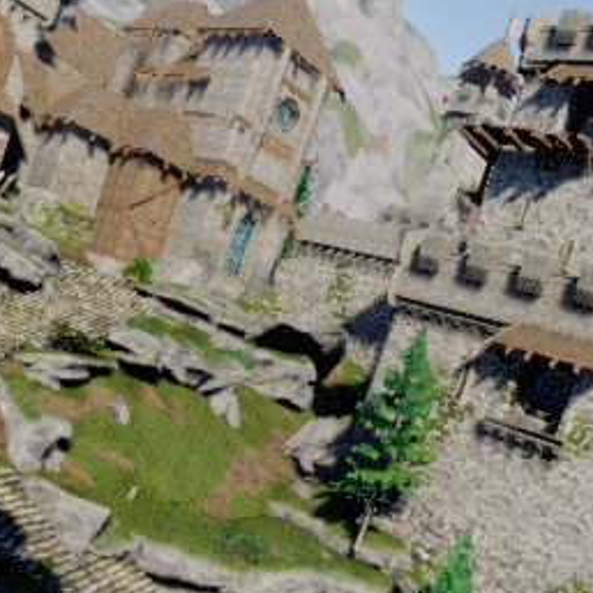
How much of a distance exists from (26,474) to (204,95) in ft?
95.7

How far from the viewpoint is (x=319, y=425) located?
1596 inches

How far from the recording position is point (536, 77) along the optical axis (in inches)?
1732

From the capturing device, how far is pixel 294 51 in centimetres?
4844

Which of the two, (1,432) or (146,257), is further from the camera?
(146,257)

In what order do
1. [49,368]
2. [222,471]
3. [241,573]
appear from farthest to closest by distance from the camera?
[222,471]
[49,368]
[241,573]

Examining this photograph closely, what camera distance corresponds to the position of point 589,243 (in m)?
38.5

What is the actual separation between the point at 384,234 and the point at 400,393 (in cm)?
2737

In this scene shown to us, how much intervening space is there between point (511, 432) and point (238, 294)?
72.6 ft

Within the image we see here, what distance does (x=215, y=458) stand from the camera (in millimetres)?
35947

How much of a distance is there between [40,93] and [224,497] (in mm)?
27820

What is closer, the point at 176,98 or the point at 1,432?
the point at 1,432

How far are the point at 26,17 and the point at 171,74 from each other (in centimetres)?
1401

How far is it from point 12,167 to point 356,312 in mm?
24664

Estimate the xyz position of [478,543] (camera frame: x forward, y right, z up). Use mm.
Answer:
(31390, 8248, -11168)

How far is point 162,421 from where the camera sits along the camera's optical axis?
3507 centimetres

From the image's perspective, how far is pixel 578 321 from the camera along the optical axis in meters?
31.5

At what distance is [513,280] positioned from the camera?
113ft

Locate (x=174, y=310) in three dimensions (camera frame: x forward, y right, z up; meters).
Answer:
(45.04, -6.68, -1.11)

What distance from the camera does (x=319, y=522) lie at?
33689 millimetres

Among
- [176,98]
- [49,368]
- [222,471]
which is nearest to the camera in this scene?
[49,368]

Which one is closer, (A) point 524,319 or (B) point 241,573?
(B) point 241,573

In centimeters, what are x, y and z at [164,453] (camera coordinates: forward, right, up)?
(3367, -565, -712)
